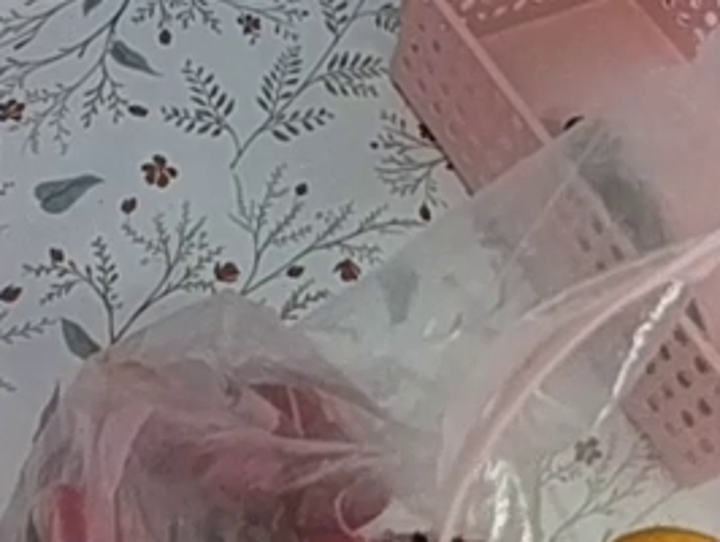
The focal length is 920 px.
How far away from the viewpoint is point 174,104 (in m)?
0.449

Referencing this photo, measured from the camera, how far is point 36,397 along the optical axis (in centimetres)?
36.7

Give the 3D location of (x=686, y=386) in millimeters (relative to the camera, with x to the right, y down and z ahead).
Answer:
(135, 51, 370)

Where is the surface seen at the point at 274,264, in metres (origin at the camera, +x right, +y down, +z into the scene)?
(-0.039, -0.003, 0.421)

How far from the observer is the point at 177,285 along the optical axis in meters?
0.405

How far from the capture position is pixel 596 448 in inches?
16.16

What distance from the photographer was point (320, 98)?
1.543 ft

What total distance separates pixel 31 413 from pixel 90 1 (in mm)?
226

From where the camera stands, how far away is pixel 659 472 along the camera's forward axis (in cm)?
40.8

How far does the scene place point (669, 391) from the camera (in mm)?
385

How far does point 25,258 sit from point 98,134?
0.245ft

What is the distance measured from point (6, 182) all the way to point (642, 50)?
1.236 feet

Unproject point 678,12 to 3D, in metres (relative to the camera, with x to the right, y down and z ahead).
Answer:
(0.199, -0.158, 0.535)

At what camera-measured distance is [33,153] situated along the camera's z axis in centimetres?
41.8

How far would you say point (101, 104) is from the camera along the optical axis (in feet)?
1.442
